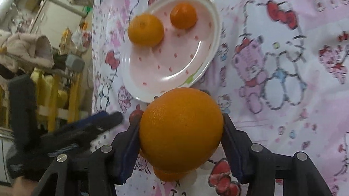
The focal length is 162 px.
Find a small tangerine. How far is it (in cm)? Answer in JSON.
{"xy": [183, 16], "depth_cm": 23.1}
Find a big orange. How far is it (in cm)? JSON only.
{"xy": [181, 130], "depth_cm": 8.9}
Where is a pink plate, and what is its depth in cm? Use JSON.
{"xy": [148, 85], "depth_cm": 25.7}
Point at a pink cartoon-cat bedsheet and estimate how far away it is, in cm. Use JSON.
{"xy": [305, 13], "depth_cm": 14.6}
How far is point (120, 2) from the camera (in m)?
0.375
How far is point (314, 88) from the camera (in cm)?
12.8
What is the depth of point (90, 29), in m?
1.902
